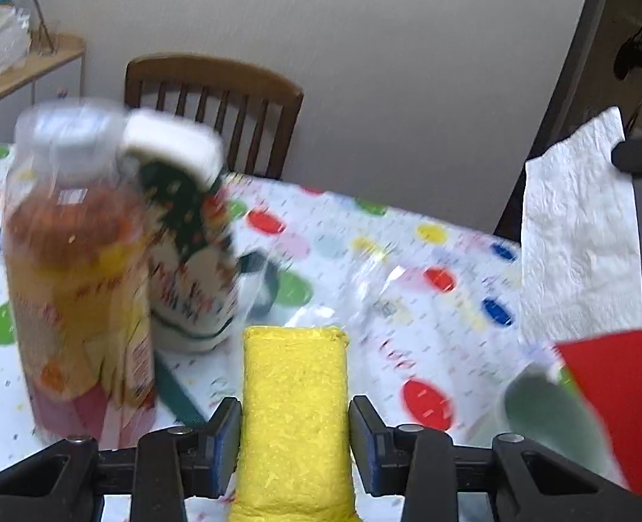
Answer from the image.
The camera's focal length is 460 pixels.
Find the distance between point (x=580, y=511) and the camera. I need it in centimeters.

5.7

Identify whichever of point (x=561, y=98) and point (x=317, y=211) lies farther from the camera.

point (x=561, y=98)

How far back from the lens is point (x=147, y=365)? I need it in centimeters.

21.0

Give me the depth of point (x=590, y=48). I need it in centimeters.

231.2

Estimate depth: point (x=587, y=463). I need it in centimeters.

22.6

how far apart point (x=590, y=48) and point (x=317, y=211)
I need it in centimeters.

279.9

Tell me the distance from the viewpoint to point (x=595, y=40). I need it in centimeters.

228.4

